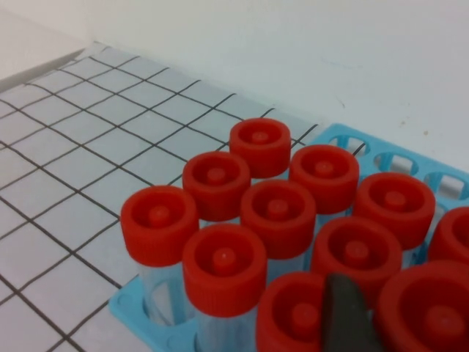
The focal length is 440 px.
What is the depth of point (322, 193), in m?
0.165
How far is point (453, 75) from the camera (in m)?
0.296
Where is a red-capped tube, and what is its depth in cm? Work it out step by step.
Pixel: (326, 169)
Edges: (289, 179), (357, 179)
Apparent size = 357 - 289 = 68 px
Physical size ≈ 2.5 cm
Depth = focal length × physical size / apparent size = 440 × 2.5 / 68 = 16.2 cm
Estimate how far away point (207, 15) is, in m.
0.407
